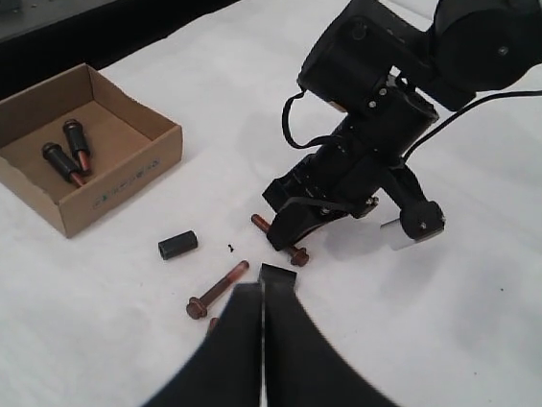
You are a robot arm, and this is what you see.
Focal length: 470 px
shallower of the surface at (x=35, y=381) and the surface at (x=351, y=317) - the surface at (x=35, y=381)
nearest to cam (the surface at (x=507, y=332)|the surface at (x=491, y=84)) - the surface at (x=491, y=84)
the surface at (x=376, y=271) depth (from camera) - 18.3 inches
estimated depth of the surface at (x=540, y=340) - 17.5 inches
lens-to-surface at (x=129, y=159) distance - 17.3 inches
